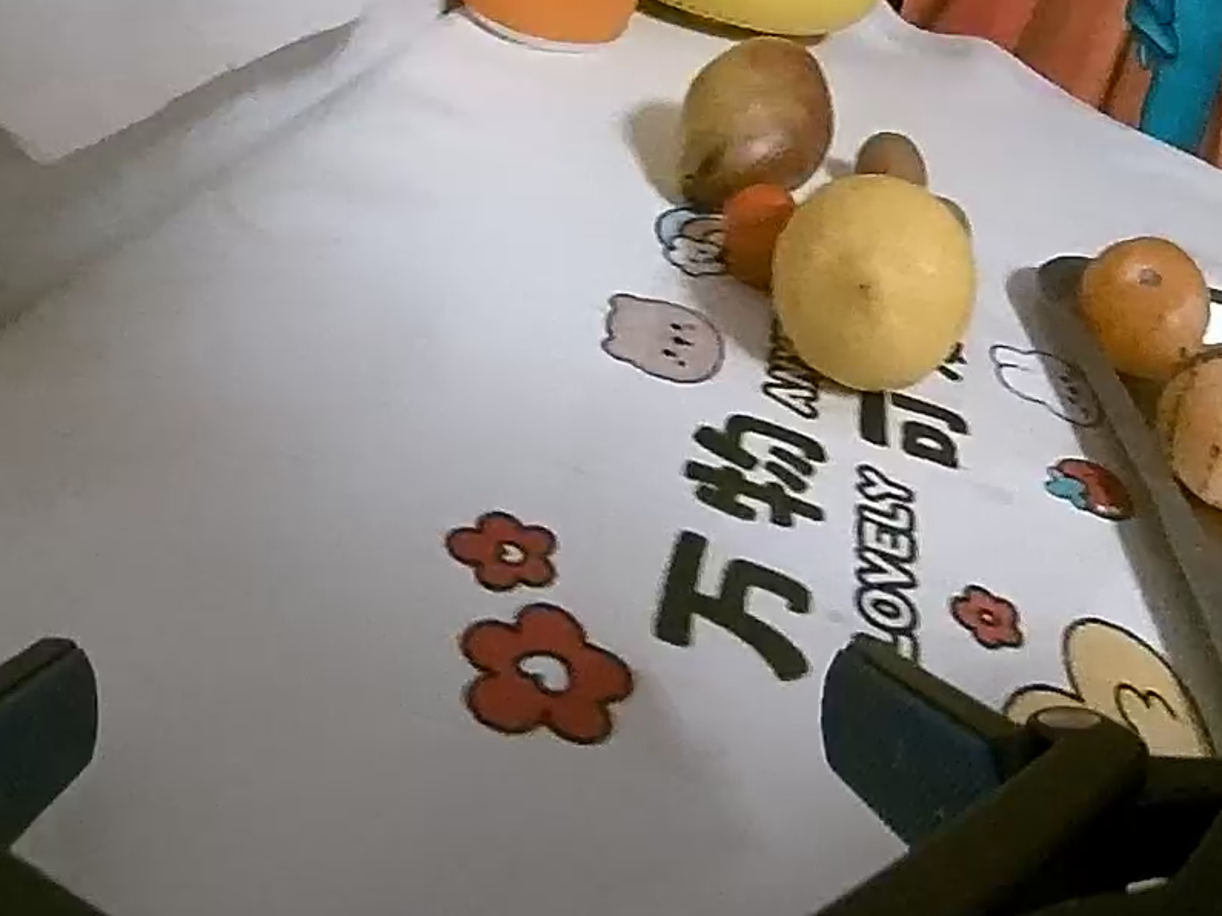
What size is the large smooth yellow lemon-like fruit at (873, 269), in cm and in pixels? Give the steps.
True span ≈ 5.4 cm
Edge pixels: (873, 175), (873, 389)
Span in the image = 389 − 175 = 214 px
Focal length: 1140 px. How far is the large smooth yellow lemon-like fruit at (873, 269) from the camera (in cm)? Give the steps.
Depth = focal length × true span / span in the image = 1140 × 5.4 / 214 = 28.8 cm
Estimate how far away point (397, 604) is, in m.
0.202
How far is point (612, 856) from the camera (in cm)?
16.6
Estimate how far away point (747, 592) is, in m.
0.222
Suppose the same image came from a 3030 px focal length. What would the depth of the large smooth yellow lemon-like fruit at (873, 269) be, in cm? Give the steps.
Depth = focal length × true span / span in the image = 3030 × 5.4 / 214 = 76.5 cm
